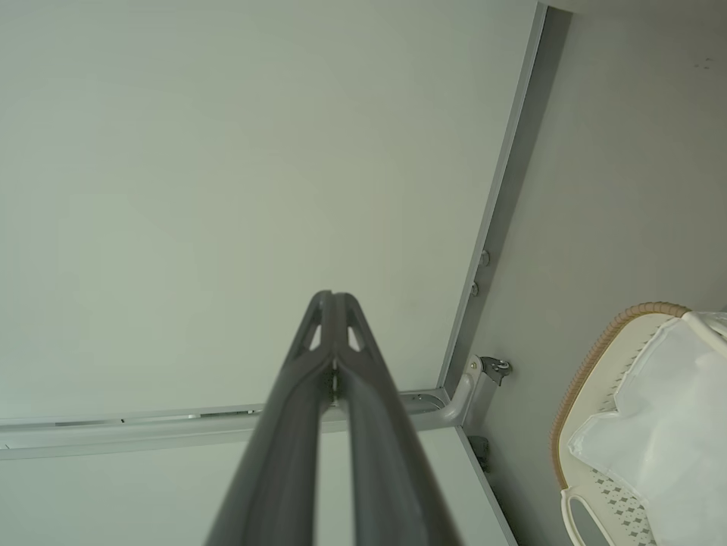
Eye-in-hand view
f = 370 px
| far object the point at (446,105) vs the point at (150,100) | point at (446,105) |
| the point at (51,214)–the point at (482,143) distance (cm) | 78.6 |
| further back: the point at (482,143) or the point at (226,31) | point at (482,143) |
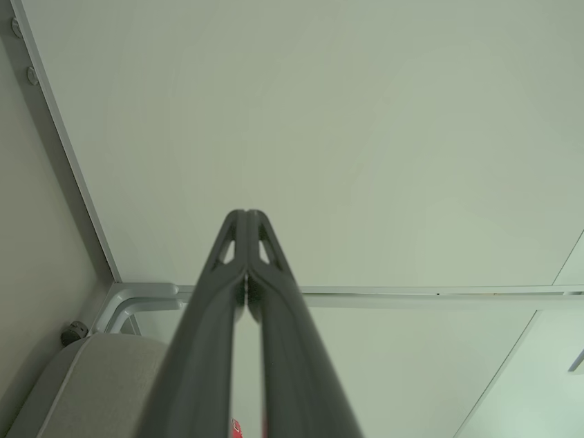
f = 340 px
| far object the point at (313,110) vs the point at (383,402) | point at (383,402) |
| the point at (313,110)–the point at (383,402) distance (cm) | 104.4 |
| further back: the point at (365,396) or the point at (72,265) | point at (365,396) |
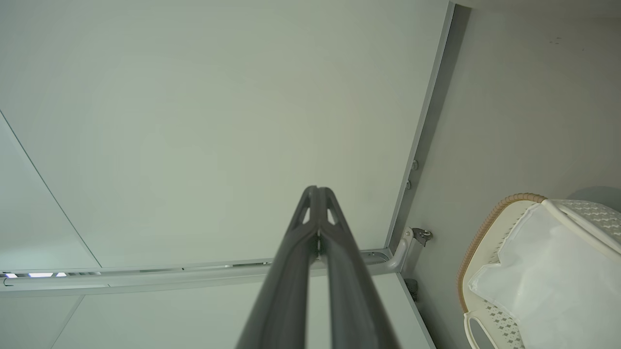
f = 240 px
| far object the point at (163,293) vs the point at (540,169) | point at (163,293) |
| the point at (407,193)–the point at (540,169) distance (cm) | 52.3 |
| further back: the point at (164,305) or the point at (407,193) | point at (407,193) |
